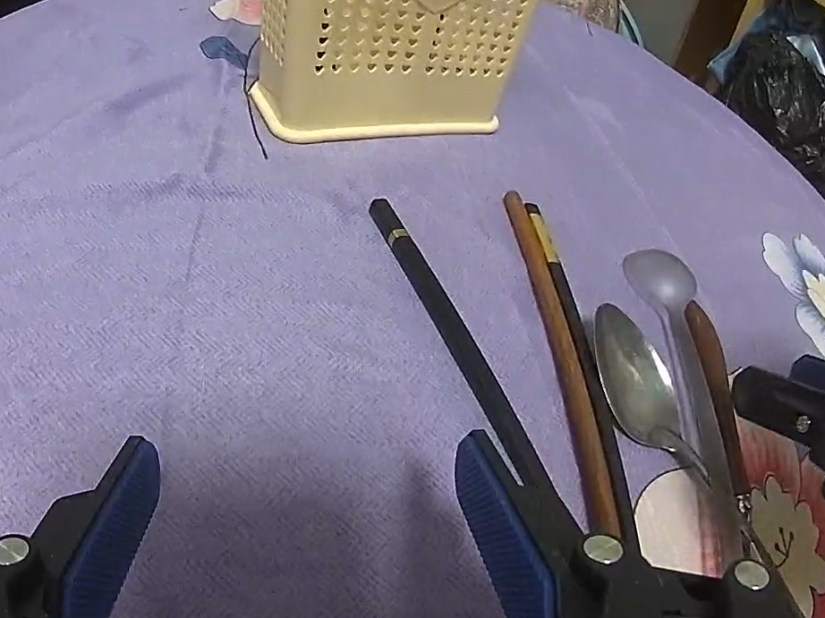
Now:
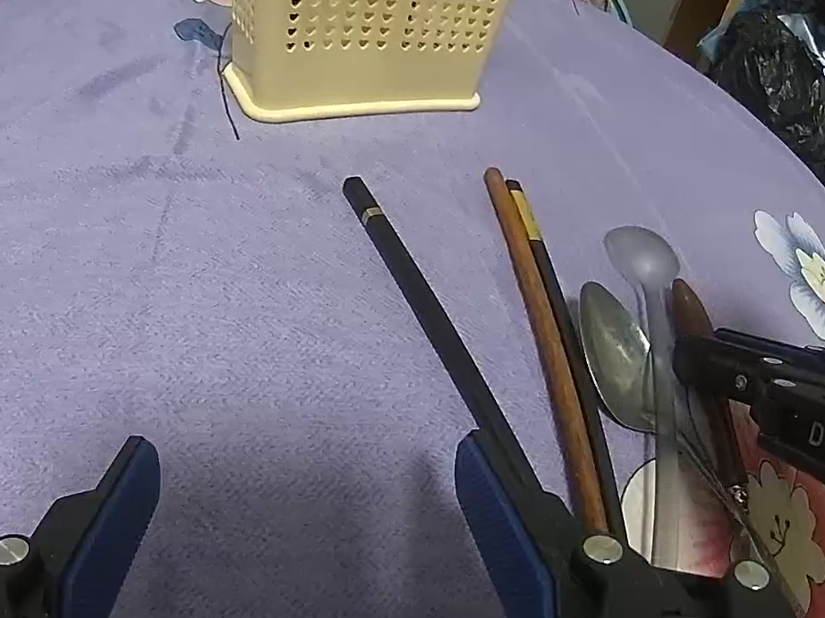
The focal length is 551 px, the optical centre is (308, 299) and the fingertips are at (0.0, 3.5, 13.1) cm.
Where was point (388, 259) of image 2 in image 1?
[413, 279]
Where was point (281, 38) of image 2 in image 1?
[310, 61]
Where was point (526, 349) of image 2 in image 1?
[544, 367]
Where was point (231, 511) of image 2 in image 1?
[267, 520]
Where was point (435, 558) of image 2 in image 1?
[458, 565]
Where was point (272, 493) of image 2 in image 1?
[305, 502]
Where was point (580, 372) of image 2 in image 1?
[595, 390]
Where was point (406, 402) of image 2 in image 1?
[432, 419]
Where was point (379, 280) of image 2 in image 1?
[406, 300]
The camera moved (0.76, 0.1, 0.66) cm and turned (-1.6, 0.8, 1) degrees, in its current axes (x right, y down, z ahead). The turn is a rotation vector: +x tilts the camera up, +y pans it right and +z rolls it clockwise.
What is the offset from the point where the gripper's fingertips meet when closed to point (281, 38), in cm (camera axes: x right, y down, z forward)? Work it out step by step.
In image 1: (310, 61)
Lens distortion: too large to triangulate
Depth by eye: about 21.7 cm
Right of the camera: about -1.2 cm
Down from the camera: about -11.2 cm
From the fingertips = (right, down, depth) - fingertips = (-1.2, -11.2, 21.7) - (0.0, 3.5, 13.1) = (-1.2, -14.7, 8.6) cm
Between the fingers? no
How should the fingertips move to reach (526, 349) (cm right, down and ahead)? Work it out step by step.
In image 1: (544, 367)
Lens distortion: too large to triangulate
Depth by eye: about 17.4 cm
Right of the camera: about 7.3 cm
Down from the camera: about 1.7 cm
From the fingertips = (right, down, depth) - fingertips = (7.3, 1.7, 17.4) - (0.0, 3.5, 13.1) = (7.3, -1.8, 4.3) cm
Between the fingers? no
